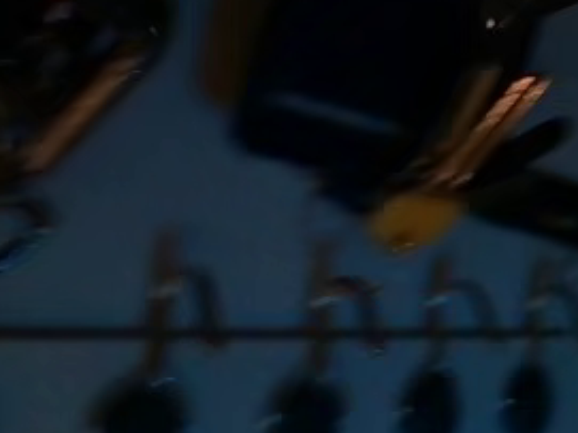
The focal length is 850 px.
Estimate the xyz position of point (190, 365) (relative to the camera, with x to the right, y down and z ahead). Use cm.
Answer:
(-2.2, 3.3, 19.3)

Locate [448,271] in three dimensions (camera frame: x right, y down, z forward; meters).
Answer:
(0.043, 0.015, 0.235)

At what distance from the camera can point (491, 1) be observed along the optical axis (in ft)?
0.35

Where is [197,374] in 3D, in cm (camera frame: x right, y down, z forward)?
(-2.1, 3.5, 19.5)

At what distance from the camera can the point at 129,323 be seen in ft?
0.60

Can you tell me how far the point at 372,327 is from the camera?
0.22m

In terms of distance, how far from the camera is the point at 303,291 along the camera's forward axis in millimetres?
208

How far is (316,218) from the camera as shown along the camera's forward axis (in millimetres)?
207

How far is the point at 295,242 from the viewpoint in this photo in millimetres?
204

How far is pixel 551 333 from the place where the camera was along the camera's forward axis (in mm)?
263

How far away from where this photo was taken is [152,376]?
0.19 metres

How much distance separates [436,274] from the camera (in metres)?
0.23
